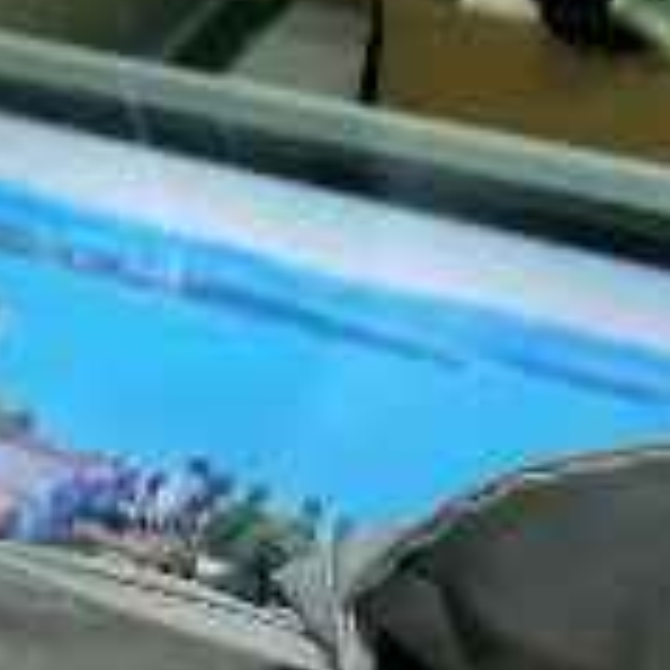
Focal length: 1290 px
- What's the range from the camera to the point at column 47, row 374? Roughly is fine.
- Roughly 109 cm from the viewpoint.
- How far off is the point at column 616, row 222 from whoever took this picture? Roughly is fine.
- 117 cm.
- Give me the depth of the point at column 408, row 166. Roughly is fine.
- Approximately 128 cm.
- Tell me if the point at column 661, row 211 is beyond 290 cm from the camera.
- No
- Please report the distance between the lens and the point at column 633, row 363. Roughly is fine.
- Depth: 101 cm.
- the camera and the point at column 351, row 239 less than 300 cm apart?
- Yes
